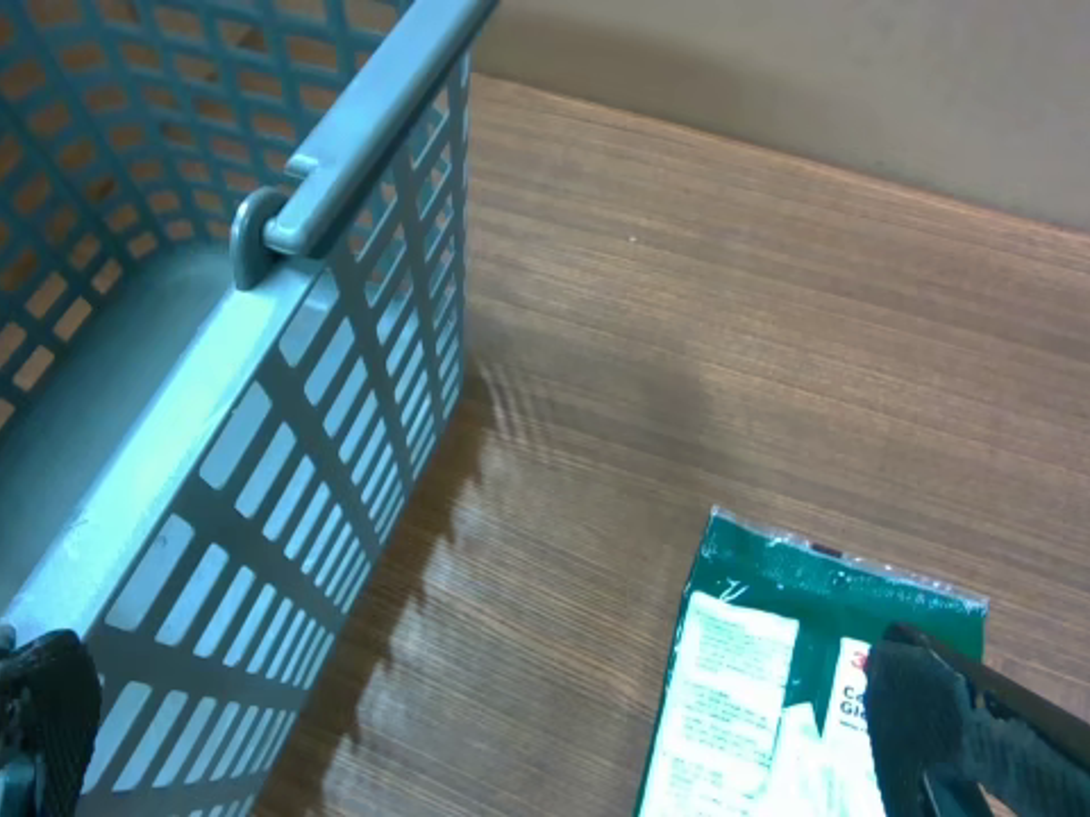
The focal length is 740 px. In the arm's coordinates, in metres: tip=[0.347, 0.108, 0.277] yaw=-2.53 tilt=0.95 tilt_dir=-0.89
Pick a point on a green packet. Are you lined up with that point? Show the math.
Green packet: pixel (791, 604)
Going straight down, the gripper lands at: (539, 769)
Offset right in the image ≈ 0.124 m
Offset up in the image ≈ 0.073 m
Image right, in the arm's axes = (cos(yaw), sin(yaw)) = (cos(-2.53), sin(-2.53)) = (-0.819, -0.574)
Image up, in the arm's axes = (-sin(yaw), cos(yaw)) = (0.574, -0.819)
Move = offset right × image right + offset up × image up = 0.124 × (-0.819, -0.574) + 0.073 × (0.574, -0.819) = (-0.060, -0.131) m
Goal = tip + move = (0.347, 0.108) + (-0.060, -0.131) = (0.287, -0.023) m
Length of the move = √((-0.060)² + (-0.131)²) = 0.144 m
Lined up (within 0.02 m)? 0.144 ≥ 0.02, so no
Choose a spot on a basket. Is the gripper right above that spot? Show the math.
Basket: pixel (110, 377)
Going straight down, the gripper lands at: (539, 769)
Offset right in the image ≈ -0.249 m
Offset up in the image ≈ 0.206 m
Image right, in the arm's axes = (cos(yaw), sin(yaw)) = (cos(-2.53), sin(-2.53)) = (-0.819, -0.574)
Image up, in the arm's axes = (-sin(yaw), cos(yaw)) = (0.574, -0.819)
Move = offset right × image right + offset up × image up = -0.249 × (-0.819, -0.574) + 0.206 × (0.574, -0.819) = (0.322, -0.026) m
Goal = tip + move = (0.347, 0.108) + (0.322, -0.026) = (0.669, 0.082) m
Length of the move = √(0.322² + (-0.026)²) = 0.323 m
Lined up (within 0.02 m)? 0.323 ≥ 0.02, so no
